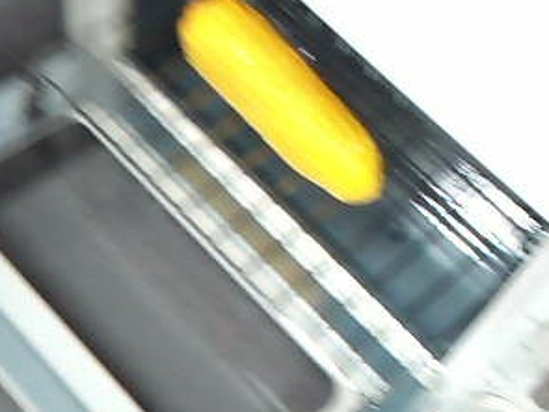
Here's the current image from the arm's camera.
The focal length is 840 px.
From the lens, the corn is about 42.7 centimeters away.
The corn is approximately 4.1 centimeters in width.
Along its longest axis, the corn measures 14.3 centimeters.
